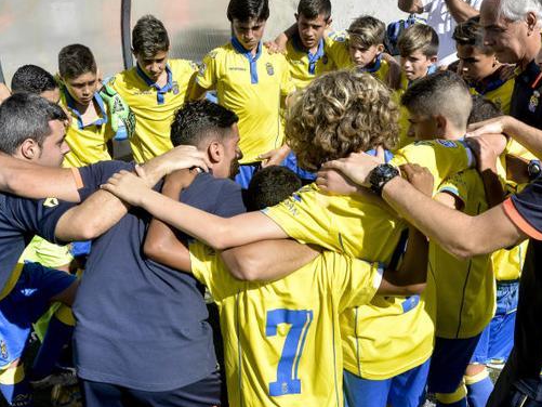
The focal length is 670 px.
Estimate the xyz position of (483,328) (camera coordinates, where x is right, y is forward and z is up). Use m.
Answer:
(1.05, 3.27, -0.62)

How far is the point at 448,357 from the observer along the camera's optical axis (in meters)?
3.29

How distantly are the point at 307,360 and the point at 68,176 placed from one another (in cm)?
129

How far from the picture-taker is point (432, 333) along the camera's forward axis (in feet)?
9.83

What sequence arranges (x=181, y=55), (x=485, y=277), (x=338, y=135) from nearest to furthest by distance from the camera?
(x=338, y=135), (x=485, y=277), (x=181, y=55)

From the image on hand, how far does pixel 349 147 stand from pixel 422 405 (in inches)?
53.1

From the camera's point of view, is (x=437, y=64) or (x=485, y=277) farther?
(x=437, y=64)

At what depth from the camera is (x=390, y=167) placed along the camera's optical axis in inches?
97.9

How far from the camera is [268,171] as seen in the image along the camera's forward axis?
284 centimetres

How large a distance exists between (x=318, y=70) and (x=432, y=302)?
13.4ft

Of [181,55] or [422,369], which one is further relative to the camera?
[181,55]

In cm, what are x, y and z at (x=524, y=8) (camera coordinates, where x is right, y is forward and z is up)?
(134, 355, 103)

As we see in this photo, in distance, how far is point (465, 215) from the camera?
235 cm

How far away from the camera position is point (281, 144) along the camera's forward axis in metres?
6.48

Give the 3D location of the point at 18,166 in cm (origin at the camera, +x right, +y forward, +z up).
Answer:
(-110, 295, 16)

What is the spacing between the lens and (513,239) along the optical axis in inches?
88.4

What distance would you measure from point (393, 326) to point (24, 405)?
2367 mm

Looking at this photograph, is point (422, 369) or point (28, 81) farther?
point (28, 81)

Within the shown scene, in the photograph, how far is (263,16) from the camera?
612 centimetres

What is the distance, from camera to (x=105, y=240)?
2.84 metres

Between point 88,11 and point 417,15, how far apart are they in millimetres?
4035

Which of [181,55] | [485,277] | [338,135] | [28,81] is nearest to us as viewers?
[338,135]

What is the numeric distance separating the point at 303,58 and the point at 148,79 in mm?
1615
